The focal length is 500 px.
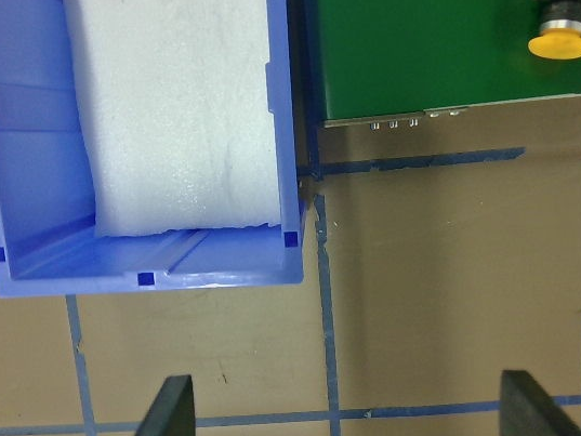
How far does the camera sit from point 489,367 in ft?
1.543

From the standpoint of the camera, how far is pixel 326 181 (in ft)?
1.468

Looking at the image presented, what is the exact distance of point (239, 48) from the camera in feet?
1.315

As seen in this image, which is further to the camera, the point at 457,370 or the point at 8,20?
the point at 457,370

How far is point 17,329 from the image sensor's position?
0.488m

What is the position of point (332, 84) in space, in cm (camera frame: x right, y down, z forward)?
(3.1, -9.7, 36.1)

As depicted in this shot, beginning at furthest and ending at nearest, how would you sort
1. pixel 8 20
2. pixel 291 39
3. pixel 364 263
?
pixel 364 263 → pixel 291 39 → pixel 8 20

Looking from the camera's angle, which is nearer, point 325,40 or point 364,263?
point 325,40

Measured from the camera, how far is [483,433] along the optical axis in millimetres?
483

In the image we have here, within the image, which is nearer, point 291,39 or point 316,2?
point 316,2

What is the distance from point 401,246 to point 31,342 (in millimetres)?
363

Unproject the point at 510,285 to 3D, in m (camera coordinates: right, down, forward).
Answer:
(0.201, 0.061, 0.456)

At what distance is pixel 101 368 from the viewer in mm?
490

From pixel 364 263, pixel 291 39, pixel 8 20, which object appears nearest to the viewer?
pixel 8 20

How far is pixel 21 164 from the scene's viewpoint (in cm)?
34.6

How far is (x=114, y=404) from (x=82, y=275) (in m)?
0.220

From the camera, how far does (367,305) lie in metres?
0.466

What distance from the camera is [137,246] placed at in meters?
0.398

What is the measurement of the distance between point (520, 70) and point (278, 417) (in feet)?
1.221

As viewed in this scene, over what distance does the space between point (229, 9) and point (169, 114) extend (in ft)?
0.318

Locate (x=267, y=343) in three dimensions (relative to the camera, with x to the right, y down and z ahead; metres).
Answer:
(-0.021, 0.118, 0.477)

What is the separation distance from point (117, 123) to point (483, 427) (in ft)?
1.428

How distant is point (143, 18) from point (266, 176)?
0.160m
